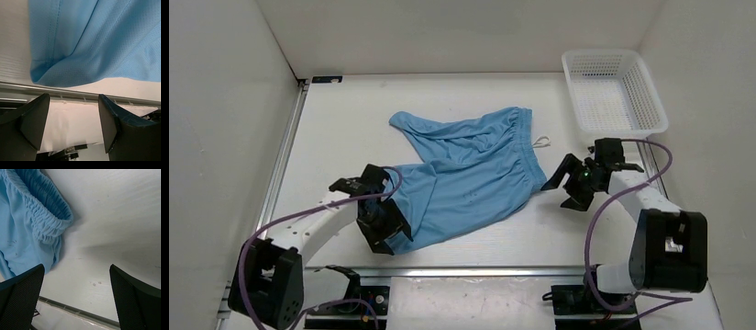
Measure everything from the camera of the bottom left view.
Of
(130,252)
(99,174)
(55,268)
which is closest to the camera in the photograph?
(99,174)

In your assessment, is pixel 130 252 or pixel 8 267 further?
pixel 8 267

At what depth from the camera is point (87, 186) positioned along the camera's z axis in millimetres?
135

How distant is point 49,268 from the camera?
0.222 meters

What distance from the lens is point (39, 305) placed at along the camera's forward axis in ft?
1.627

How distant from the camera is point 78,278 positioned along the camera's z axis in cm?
24.6

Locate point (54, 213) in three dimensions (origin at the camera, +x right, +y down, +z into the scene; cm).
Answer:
(-3.3, -4.5, 16.6)

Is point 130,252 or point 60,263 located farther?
point 60,263

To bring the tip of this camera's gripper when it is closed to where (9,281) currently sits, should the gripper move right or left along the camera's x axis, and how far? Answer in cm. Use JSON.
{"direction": "left", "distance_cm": 4.6}

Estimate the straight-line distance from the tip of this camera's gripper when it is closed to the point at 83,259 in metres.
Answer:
0.057

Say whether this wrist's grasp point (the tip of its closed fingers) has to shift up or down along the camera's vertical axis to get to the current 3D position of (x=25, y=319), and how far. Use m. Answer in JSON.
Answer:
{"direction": "down", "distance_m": 0.036}

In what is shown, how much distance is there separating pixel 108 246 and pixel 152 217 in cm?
6.2

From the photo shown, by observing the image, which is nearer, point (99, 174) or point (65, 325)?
point (99, 174)

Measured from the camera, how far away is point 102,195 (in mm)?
131

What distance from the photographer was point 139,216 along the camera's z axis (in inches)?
4.84

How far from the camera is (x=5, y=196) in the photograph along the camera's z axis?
0.204m

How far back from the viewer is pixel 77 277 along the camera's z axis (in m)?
0.245

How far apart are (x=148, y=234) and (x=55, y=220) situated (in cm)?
9.9

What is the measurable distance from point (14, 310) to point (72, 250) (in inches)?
5.22

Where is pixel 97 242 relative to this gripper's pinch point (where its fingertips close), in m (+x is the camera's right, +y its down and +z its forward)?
(0.027, -0.028, 0.021)

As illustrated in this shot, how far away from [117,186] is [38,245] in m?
0.123

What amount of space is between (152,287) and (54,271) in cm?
22.6

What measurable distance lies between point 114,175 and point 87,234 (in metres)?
0.076

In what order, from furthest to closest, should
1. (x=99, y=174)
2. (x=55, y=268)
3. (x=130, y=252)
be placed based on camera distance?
(x=55, y=268) > (x=130, y=252) > (x=99, y=174)

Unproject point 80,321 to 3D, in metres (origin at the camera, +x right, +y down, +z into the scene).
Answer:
(0.000, 0.196, 0.355)

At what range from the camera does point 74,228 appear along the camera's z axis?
0.178 meters

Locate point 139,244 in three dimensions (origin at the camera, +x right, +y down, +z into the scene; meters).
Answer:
(0.063, -0.005, 0.139)
